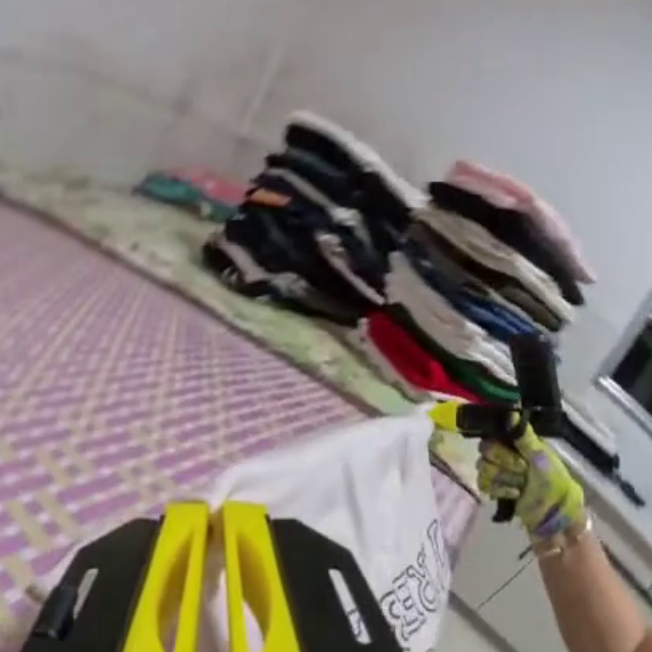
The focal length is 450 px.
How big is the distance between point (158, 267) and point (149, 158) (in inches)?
52.07

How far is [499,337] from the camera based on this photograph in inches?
32.95

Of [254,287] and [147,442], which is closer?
[147,442]

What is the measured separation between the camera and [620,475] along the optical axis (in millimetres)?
1603

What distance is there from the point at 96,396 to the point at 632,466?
1.983 meters

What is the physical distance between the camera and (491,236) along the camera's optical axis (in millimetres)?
819

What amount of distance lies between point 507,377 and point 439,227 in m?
0.326

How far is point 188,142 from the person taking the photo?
221.5cm

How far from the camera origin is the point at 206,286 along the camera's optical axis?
998 mm

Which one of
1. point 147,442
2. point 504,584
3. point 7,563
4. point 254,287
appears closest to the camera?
point 7,563

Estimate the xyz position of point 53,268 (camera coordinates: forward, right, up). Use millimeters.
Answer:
(825, -532, 153)

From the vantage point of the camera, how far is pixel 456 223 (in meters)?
0.876

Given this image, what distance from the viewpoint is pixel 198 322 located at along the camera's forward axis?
33.63 inches

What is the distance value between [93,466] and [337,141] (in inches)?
37.40

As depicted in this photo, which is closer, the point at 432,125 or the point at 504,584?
the point at 504,584

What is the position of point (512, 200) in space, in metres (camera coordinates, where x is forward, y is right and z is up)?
(0.787, 0.325, 0.238)

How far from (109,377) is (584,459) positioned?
1629mm

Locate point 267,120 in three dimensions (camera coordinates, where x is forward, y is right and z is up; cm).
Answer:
(244.9, -26.9, 114.8)

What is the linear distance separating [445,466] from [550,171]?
1.642m

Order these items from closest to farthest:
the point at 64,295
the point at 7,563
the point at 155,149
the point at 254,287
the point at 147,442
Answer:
the point at 7,563 → the point at 147,442 → the point at 64,295 → the point at 254,287 → the point at 155,149

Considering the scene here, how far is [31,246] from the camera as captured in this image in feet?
3.014

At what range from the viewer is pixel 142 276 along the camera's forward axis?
100.6 centimetres

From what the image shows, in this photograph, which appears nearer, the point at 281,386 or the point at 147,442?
the point at 147,442
